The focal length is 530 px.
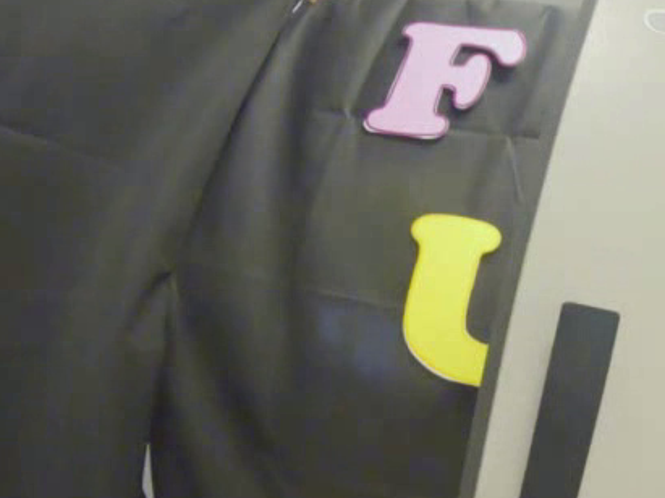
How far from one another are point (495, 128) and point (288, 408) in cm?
73.6

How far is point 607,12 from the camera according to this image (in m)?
0.357

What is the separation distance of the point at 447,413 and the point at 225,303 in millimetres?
515

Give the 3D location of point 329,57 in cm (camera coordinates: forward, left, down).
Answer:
(118.6, 5.3, -51.0)

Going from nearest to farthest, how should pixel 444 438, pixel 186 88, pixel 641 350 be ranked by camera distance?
pixel 641 350 < pixel 444 438 < pixel 186 88

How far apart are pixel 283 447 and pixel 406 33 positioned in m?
1.031

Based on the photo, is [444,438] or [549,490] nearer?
[549,490]

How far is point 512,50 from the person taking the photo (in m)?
1.000

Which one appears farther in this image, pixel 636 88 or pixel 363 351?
pixel 363 351

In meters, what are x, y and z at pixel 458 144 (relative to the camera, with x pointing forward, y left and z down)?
(0.987, -0.235, -0.235)

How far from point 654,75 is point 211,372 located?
3.218ft

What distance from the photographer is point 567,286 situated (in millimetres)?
326

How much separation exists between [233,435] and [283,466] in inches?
5.00

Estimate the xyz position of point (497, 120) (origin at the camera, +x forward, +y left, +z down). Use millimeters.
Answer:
(970, -307, -295)

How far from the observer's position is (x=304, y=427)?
0.957 meters

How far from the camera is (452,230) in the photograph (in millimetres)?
924

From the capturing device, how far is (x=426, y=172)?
0.995 meters

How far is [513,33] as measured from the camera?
1.012 m

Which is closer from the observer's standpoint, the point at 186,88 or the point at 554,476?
the point at 554,476

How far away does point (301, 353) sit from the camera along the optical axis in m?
0.989

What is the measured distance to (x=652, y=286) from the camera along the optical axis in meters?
0.299

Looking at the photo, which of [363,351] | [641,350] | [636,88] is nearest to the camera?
[641,350]

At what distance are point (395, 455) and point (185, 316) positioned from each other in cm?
55.0
